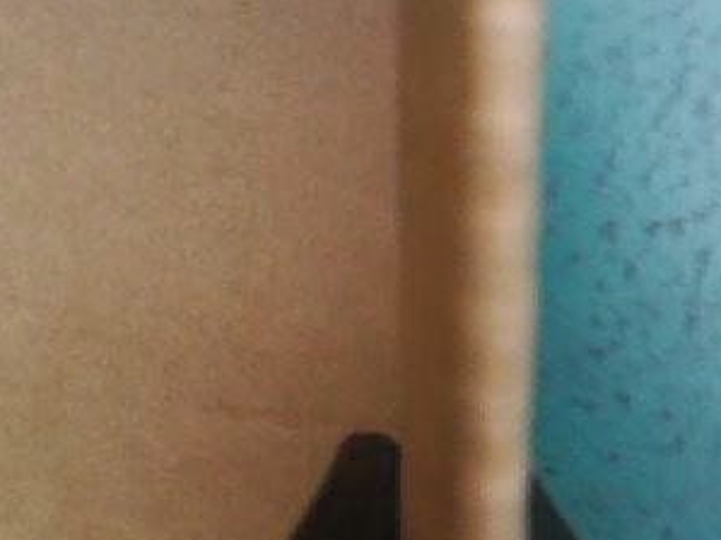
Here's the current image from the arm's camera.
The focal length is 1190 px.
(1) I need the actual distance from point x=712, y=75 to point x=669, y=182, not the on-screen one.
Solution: 1.0 in
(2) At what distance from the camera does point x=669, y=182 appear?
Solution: 9.8 in
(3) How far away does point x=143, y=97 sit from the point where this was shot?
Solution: 6.6 in
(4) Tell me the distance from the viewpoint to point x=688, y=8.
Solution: 9.9 in
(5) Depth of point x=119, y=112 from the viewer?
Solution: 6.6 in
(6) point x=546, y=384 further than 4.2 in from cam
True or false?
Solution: true
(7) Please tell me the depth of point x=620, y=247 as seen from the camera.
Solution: 9.9 in
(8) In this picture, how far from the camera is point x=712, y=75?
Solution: 9.8 in
